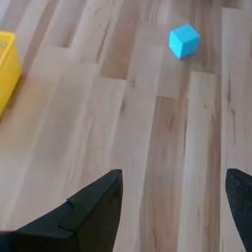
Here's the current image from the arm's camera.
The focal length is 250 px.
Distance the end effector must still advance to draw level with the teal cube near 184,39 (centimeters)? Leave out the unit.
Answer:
27.1
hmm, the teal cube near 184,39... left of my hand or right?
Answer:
right
